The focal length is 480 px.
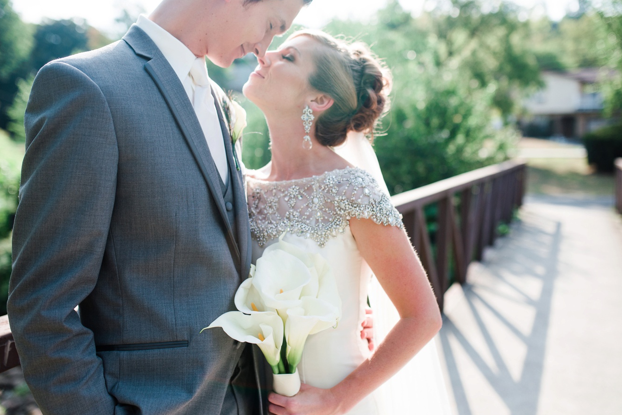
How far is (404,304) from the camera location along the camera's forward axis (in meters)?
1.67

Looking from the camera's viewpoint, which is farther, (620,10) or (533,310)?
(620,10)

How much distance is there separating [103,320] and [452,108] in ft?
26.2

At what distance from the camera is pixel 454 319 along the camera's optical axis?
4542 millimetres

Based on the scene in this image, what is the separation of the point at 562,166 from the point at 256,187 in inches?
918

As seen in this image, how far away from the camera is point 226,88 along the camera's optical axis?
2.53 metres

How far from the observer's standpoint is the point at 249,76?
2.01m

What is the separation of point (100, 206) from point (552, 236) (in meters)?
8.79

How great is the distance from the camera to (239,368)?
4.73 feet

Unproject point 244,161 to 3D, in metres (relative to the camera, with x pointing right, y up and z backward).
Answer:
(-1.10, 0.76, -7.79)

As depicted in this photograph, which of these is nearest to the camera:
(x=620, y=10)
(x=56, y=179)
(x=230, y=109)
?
(x=56, y=179)

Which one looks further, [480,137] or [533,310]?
[480,137]

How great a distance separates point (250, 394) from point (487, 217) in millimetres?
6623

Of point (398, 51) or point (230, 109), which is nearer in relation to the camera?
point (230, 109)

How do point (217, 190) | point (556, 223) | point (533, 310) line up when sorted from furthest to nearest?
point (556, 223) > point (533, 310) > point (217, 190)

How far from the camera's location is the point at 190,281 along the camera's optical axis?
1.26m

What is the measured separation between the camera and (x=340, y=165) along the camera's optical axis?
6.44ft

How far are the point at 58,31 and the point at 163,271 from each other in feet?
79.2

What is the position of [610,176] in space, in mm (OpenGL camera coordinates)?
(12038, 1234, -19314)

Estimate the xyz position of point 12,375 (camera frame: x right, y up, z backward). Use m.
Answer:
(-3.22, -1.81, -5.12)

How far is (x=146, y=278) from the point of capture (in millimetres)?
1217

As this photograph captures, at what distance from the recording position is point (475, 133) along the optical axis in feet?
28.6

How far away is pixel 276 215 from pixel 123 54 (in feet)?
2.70
